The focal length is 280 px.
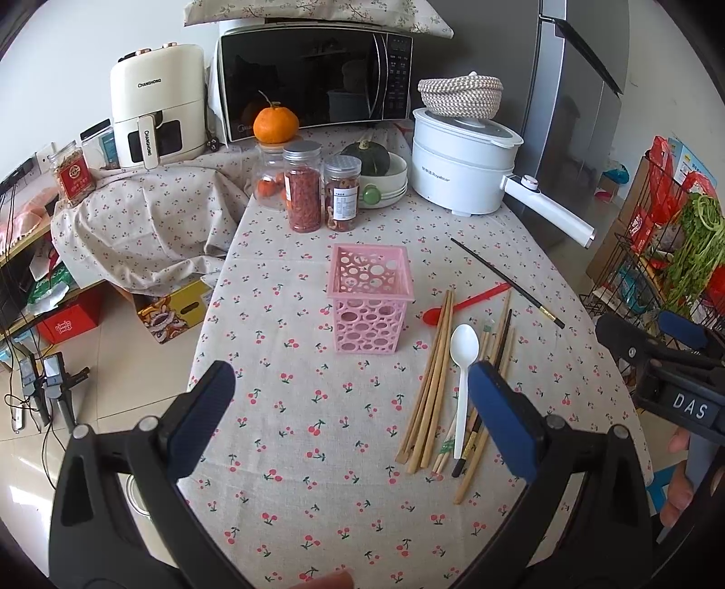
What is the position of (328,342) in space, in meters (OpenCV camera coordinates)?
(-0.026, 0.067, 0.319)

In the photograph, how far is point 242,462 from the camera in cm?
21.2

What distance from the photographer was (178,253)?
1.879 ft

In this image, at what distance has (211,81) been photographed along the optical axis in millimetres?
428

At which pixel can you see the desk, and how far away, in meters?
(281,317), 0.343 meters

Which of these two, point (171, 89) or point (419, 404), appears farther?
point (171, 89)

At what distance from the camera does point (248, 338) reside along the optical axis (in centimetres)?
31.7

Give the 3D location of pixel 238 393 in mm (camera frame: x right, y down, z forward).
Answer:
(-120, 116, 266)

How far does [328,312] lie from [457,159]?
0.349 metres

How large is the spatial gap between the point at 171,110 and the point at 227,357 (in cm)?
51.9

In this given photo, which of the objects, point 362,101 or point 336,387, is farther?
point 362,101

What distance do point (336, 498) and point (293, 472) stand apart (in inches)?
1.83

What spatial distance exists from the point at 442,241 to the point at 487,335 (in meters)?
0.198

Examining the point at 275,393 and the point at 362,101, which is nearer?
the point at 275,393

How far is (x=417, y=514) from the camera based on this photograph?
18.2 centimetres

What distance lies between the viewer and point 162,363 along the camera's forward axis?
60.0 centimetres

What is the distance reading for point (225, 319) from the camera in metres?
0.334

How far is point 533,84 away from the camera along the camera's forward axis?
0.413m
